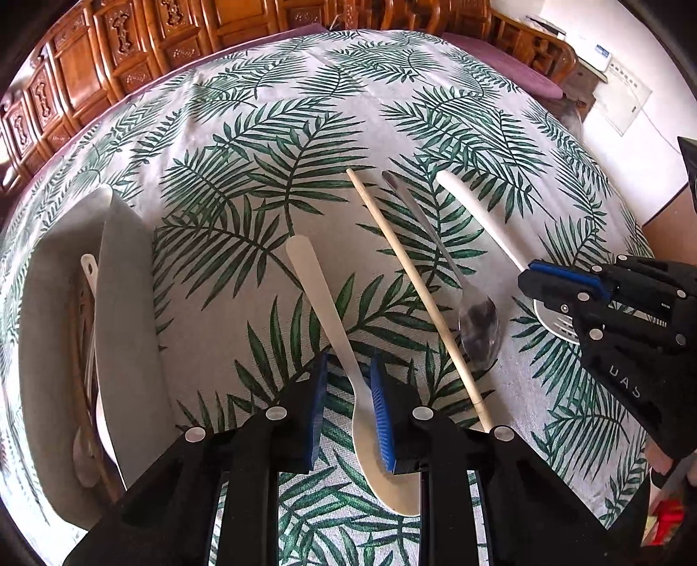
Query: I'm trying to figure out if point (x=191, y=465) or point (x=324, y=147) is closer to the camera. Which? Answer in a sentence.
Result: Point (x=191, y=465) is closest.
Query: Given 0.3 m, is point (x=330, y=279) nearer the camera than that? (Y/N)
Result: Y
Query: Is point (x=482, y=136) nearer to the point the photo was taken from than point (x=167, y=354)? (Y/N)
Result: N
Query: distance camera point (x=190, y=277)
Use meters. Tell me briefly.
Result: Somewhere near 0.144 m.
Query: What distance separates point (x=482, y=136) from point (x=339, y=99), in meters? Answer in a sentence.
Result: It's about 0.143 m.
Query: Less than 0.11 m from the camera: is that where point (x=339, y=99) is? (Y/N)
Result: N
